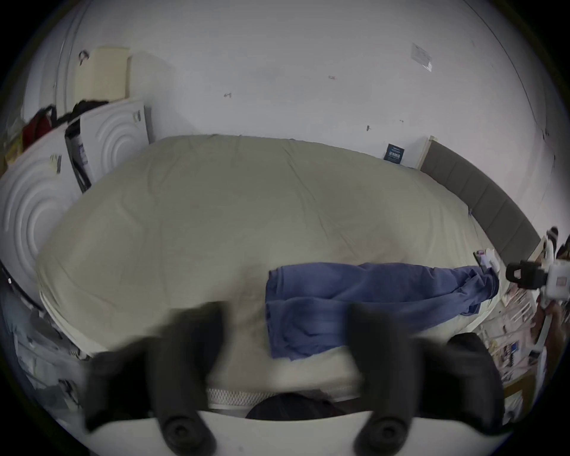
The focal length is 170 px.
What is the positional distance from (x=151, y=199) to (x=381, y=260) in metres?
0.590

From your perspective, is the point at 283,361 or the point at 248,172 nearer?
the point at 283,361

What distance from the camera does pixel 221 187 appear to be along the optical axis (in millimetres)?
437

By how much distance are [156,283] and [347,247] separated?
1.219 ft

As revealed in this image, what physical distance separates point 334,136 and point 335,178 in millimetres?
686

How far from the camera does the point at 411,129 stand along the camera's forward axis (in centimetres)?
95.5

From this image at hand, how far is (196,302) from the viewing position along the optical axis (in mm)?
218

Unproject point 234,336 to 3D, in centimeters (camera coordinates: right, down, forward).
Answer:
(-7.0, 15.0, 19.7)

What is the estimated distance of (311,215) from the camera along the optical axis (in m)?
0.396

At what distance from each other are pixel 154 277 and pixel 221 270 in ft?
0.411

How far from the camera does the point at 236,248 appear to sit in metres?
0.301

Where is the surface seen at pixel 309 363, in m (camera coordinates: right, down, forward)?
(0.034, 0.187, 0.184)

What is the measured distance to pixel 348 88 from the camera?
0.810m

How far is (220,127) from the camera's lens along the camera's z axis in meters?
0.970

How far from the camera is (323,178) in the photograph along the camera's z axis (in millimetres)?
559

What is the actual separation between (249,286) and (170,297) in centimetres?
13.1

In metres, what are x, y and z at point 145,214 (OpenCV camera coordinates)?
(-0.341, -0.034, 0.320)

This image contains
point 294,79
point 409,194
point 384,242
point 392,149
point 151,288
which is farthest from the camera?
point 392,149

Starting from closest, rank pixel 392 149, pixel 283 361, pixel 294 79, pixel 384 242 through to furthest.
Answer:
pixel 283 361
pixel 384 242
pixel 294 79
pixel 392 149

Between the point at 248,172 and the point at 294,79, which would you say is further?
the point at 294,79

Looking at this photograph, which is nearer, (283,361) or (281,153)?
(283,361)

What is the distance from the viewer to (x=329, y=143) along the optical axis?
42.70 inches

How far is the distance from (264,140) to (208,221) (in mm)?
710
